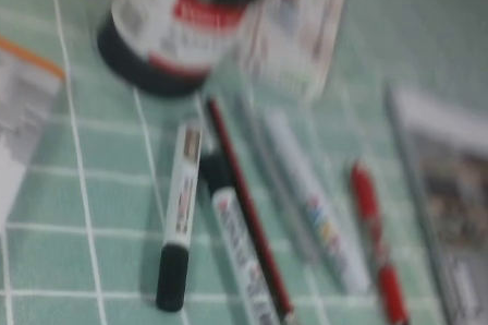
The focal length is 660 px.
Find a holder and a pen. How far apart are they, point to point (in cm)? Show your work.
Holder: at (168, 32), depth ≈ 41.1 cm
Pen: at (177, 211), depth ≈ 39.1 cm
Difference across the image ≈ 11.2 cm
Depth difference = 41.1 - 39.1 = 2.0 cm
Distance = √(difference across the image² + depth difference²) = √(11.2² + 2.0²) = 11.4 cm
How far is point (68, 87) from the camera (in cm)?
42.0
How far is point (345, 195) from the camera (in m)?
0.477
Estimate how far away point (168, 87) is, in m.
0.439
